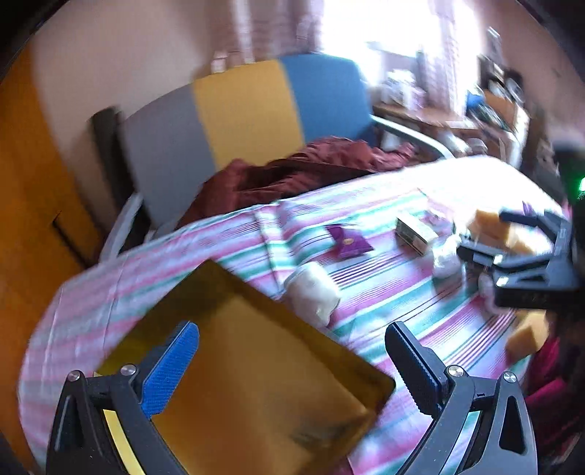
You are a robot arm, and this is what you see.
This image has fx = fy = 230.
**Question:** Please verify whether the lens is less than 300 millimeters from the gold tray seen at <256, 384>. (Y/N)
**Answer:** Y

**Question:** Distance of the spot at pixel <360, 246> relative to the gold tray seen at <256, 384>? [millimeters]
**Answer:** Around 230 millimeters

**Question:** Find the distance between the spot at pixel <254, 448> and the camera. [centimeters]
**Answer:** Around 16.9 centimeters

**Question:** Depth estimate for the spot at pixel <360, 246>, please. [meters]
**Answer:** Around 0.315 meters

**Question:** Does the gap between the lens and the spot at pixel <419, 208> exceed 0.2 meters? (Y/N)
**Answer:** Y

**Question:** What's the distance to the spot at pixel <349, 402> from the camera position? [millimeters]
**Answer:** Around 192 millimeters

